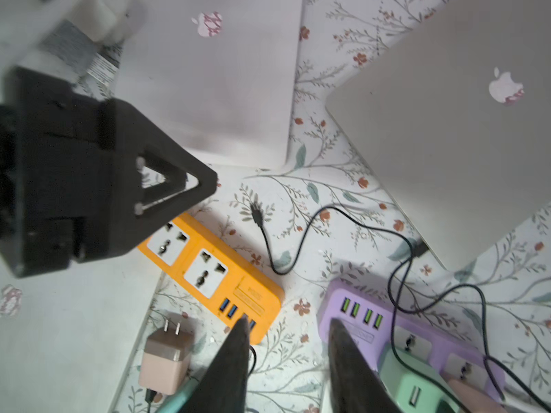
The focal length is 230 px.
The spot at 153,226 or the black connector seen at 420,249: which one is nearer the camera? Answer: The spot at 153,226 is the nearer one.
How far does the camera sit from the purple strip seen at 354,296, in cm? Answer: Somewhere near 21.1 cm.
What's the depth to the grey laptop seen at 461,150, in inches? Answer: Its depth is about 8.9 in.
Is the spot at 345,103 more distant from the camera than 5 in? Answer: yes
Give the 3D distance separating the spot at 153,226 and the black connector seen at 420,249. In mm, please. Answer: About 238 mm apart.
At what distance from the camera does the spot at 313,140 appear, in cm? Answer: It's roughly 26.0 cm from the lens.
